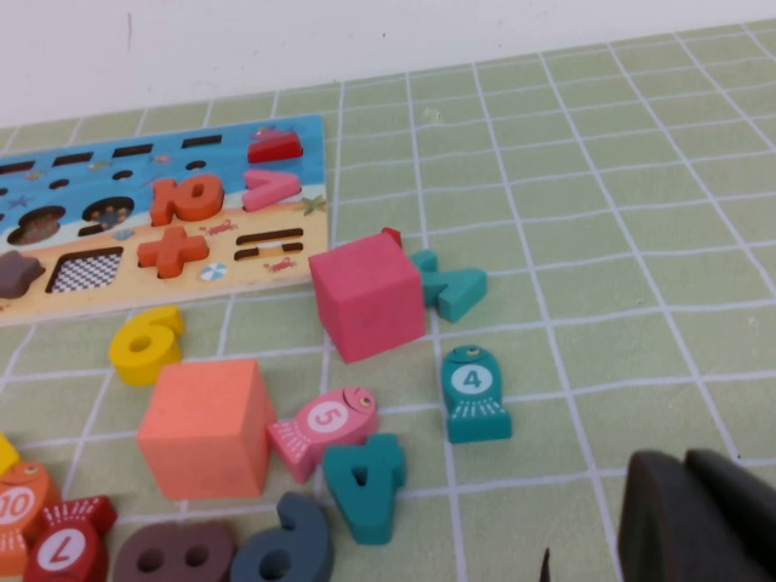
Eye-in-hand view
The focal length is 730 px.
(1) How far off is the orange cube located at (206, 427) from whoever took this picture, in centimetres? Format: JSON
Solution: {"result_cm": 25.0}
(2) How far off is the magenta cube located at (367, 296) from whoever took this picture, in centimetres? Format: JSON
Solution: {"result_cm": 29.4}
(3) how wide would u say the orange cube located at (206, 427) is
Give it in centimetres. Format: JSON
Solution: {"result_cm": 4.7}
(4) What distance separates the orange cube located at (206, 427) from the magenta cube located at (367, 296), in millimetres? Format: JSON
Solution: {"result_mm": 83}
